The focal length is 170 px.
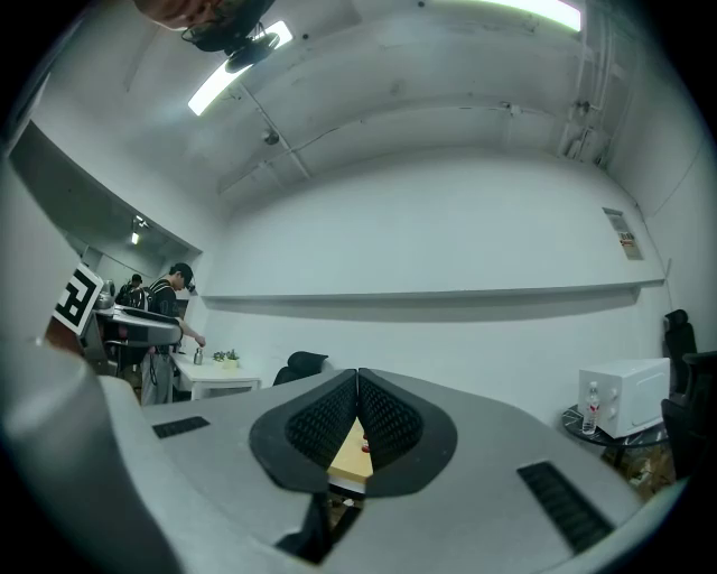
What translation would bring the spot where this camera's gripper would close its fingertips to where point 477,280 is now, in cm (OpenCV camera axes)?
(71.2, -8.5, 77.0)

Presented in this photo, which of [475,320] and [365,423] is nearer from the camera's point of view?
[365,423]

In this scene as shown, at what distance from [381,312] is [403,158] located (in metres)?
1.629

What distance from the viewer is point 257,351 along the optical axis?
1.411 meters

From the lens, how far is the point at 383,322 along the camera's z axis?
3.762ft

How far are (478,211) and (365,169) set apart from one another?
125.0 cm

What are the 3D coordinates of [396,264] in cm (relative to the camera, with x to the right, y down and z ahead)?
(24.9, -14.7, 109.4)

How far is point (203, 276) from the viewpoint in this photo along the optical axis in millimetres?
2054

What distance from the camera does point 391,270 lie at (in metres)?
1.086

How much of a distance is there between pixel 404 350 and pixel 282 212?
6.434 feet

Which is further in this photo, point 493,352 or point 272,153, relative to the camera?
point 272,153

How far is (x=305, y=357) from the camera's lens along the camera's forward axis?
1.125m

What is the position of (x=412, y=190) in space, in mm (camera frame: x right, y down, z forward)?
(472, -832, 1310)

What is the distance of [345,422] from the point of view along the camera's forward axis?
0.088 m

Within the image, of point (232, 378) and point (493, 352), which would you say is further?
point (232, 378)

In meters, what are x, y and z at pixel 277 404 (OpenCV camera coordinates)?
(-0.037, 0.054, 0.064)

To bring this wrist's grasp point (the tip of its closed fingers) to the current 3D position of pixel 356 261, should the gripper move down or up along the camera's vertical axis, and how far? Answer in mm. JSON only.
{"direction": "up", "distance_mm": 229}

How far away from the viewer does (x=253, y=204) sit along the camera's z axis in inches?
91.52

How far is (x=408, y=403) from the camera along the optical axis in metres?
0.067

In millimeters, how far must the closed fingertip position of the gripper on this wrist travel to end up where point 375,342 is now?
1066

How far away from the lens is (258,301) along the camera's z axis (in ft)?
5.418

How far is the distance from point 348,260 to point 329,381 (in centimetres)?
116.5

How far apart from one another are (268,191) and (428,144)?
7.500 feet

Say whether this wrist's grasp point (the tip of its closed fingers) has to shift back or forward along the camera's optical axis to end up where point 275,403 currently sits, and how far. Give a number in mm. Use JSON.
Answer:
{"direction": "back", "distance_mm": 42}

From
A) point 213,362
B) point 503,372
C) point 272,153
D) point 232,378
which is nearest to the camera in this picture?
point 503,372

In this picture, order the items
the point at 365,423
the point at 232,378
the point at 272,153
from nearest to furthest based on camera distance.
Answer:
1. the point at 365,423
2. the point at 232,378
3. the point at 272,153

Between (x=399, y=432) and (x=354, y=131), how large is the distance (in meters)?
2.183
